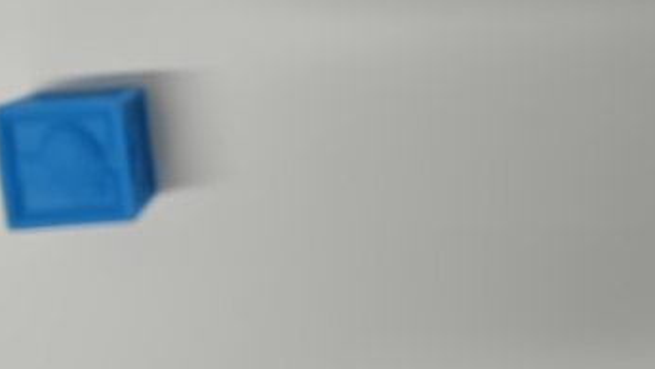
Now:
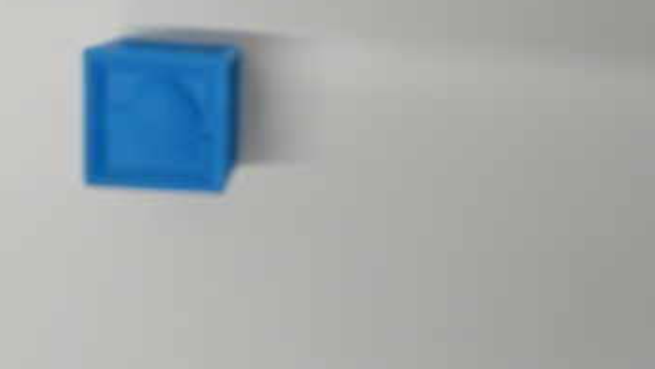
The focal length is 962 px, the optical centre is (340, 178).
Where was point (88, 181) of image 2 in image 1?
[11, 226]
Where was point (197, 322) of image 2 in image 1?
[142, 342]
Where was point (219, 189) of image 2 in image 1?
[133, 216]
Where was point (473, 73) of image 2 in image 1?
[357, 80]
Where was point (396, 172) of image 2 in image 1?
[303, 179]
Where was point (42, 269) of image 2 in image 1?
out of view
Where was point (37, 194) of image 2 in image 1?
out of view
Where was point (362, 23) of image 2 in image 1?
[250, 49]
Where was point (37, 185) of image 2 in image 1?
out of view
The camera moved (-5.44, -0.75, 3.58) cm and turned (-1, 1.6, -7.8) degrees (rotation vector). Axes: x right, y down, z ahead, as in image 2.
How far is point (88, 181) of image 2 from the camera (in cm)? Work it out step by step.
Same point in image 1: (11, 226)
Lens distortion: small
Without the rotation = (11, 226) rotated by (1, -1.6, 7.8) degrees = (-21, 162)
Shift in x = -21 − 88 = -109 px
Pixels from centre = -21 − 340 = -361 px
Depth = (focal length × move right − pixels from centre × move ahead) / shift = (962 × (-5.44) − (-361) × 3.58) / (-109) = (-5233.28 − (-1292.38)) / (-109) = -3940.9 / (-109) = 36.2 cm
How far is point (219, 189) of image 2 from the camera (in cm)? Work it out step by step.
Same point in image 1: (133, 216)
Lens distortion: small
Without the rotation = (133, 216) rotated by (1, -1.6, 7.8) degrees = (103, 169)
Shift in x = 103 − 219 = -116 px
Pixels from centre = 103 − 340 = -237 px
Depth = (focal length × move right − pixels from centre × move ahead) / shift = (962 × (-5.44) − (-237) × 3.58) / (-116) = (-5233.28 − (-848.46)) / (-116) = -4384.82 / (-116) = 37.8 cm
